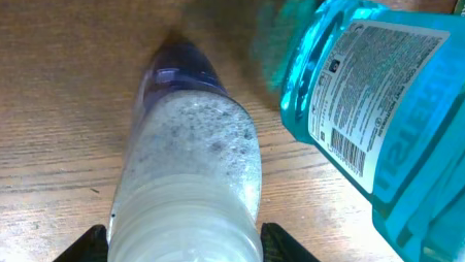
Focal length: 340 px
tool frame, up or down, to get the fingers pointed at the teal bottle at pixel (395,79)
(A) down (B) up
(B) up

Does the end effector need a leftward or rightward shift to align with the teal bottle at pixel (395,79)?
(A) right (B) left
(A) right

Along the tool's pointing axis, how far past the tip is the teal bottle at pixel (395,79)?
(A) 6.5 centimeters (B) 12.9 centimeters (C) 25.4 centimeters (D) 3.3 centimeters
(D) 3.3 centimeters

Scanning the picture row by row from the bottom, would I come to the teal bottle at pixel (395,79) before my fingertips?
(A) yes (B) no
(B) no

